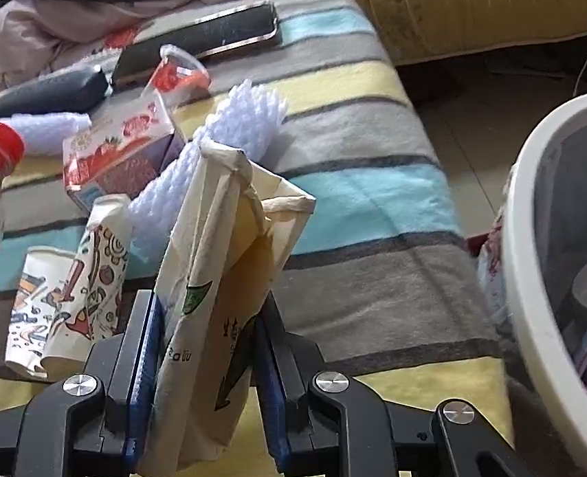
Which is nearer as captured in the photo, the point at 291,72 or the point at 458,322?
the point at 458,322

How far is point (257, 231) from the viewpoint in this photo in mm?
100

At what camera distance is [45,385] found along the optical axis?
169mm

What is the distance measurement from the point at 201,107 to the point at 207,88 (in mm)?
22

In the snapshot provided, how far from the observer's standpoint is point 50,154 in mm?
286

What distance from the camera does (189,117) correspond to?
28.0 centimetres

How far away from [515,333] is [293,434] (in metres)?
0.12

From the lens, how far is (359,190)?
0.20 metres

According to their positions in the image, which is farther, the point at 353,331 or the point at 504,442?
the point at 353,331

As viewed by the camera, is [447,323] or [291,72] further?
[291,72]

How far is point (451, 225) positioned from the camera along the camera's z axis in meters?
0.19

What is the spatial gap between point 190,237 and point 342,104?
0.580 ft

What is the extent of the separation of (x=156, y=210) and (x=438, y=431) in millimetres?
147

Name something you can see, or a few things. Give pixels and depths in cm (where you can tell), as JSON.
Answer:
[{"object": "strawberry carton", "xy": [119, 155], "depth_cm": 21.6}, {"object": "clear plastic cup", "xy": [178, 73]}, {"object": "cream paper bag", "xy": [228, 265]}, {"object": "flattened patterned paper cup", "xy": [70, 293], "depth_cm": 15.1}, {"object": "phone", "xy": [201, 38], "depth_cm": 34.5}, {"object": "white trash bin", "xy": [532, 225], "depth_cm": 16.9}]

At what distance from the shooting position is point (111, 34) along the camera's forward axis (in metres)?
0.73

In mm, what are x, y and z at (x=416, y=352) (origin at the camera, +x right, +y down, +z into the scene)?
(48, 43, 153)

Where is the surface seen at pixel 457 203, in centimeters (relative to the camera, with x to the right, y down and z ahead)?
(34.3, -6.5, 83.1)

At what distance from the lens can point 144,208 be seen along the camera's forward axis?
17.9 cm
